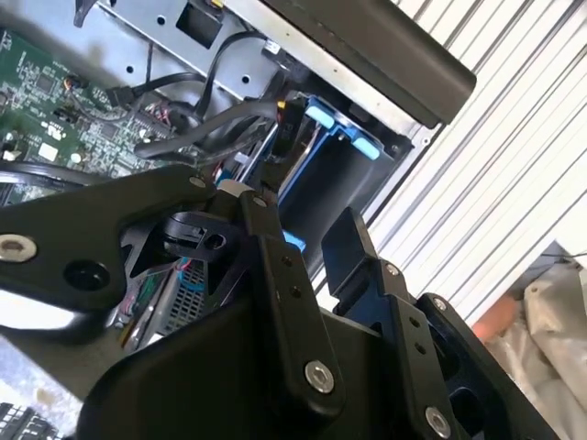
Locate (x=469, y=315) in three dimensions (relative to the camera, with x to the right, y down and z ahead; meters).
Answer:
(0.224, 0.122, 0.456)

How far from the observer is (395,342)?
8.5 cm

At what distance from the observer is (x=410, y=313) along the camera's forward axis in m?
0.098

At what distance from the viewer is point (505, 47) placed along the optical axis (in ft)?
1.117

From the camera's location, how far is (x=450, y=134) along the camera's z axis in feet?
1.204

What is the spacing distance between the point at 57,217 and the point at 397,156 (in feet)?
0.580

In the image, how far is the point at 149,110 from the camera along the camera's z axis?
31.0 centimetres

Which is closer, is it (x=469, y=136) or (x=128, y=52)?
(x=128, y=52)

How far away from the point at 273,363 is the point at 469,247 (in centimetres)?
40.9

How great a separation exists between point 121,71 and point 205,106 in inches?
4.63

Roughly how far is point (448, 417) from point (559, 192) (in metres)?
0.433

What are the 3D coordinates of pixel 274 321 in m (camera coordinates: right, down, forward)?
(-0.003, 0.020, 0.071)

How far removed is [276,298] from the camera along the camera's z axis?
7.6cm

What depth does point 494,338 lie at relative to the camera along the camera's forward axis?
0.673m

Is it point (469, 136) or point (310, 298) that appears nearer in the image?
point (310, 298)

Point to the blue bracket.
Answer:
(335,128)

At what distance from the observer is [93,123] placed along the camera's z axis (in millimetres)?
313

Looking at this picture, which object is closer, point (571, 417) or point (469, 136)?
point (469, 136)
